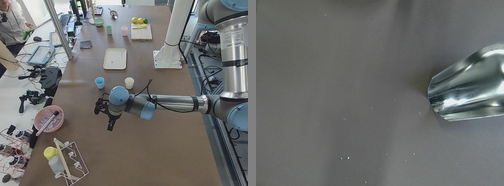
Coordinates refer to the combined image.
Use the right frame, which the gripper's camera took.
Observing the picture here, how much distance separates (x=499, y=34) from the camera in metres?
0.317

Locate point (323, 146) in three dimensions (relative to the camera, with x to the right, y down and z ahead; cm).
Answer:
(-8.9, 8.5, 33.0)

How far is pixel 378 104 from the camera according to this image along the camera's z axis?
32.6cm

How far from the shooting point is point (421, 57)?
1.066 ft

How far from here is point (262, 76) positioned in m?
0.346

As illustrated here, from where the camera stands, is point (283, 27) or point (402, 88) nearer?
point (402, 88)

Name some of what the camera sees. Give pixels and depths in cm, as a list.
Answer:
- metal scoop [481, 89]: 29.5 cm

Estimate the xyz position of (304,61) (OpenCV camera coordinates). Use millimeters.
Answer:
(-124, -51, 341)

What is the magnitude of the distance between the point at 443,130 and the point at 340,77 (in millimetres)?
183

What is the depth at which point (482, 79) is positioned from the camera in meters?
0.294

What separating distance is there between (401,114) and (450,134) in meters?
0.081

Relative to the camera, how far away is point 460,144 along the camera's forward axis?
31.2 cm

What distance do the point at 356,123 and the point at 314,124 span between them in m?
0.068

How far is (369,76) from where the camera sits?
33.0cm

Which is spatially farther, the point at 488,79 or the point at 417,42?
the point at 417,42

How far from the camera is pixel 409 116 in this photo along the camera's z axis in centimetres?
32.1

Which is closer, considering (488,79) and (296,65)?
(488,79)

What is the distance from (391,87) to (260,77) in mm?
219
